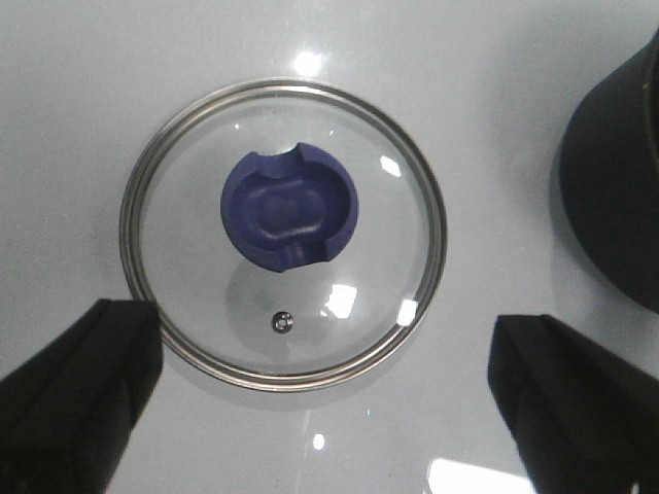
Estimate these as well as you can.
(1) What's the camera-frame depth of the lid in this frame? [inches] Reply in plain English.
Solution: Roughly 9.2 in from the viewpoint.
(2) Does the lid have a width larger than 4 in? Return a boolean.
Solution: True
